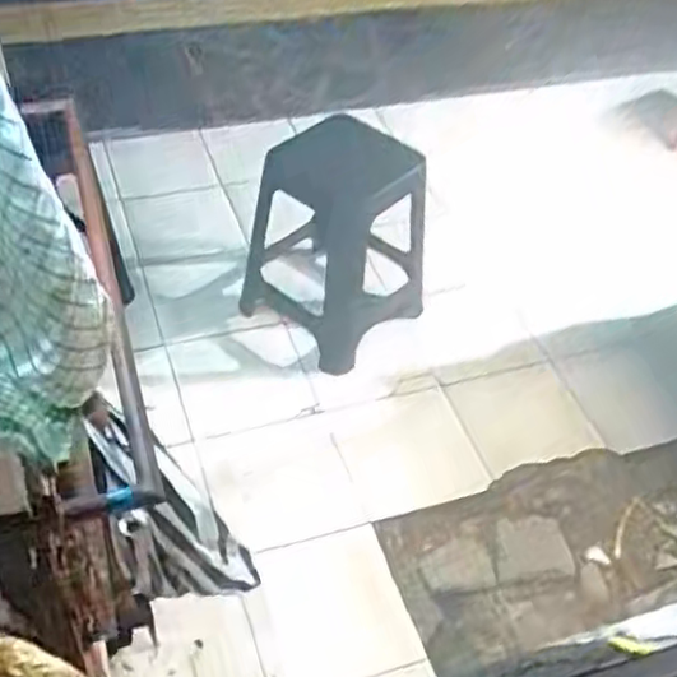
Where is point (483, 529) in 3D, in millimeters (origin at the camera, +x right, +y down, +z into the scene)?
(300, 395, 1717)

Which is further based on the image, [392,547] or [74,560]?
[392,547]

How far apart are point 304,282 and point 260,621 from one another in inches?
31.58

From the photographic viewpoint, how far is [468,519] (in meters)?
1.73

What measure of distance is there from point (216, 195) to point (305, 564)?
1.10 meters

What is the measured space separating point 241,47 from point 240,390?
1.19 metres

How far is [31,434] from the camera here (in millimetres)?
493

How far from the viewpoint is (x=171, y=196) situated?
7.064 ft

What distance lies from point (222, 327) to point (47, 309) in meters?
1.49

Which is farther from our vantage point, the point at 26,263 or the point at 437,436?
the point at 437,436

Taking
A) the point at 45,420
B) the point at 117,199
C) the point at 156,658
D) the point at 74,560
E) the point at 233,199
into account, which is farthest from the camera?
the point at 233,199

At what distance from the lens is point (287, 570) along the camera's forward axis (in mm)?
1530

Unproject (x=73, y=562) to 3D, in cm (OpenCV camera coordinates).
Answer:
(-21.4, 18.1, 66.2)

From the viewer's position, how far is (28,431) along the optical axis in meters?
0.49

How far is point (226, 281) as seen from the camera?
2.05 meters

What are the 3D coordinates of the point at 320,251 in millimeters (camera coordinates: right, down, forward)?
(-42, -203, 1959)

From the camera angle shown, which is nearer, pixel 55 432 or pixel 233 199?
pixel 55 432

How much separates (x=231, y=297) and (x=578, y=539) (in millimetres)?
941

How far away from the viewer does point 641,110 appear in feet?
8.78

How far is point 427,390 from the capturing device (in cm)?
188.5

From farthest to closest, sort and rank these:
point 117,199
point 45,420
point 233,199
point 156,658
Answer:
point 233,199, point 117,199, point 156,658, point 45,420

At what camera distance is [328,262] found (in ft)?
6.41

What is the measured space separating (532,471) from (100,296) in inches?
59.01
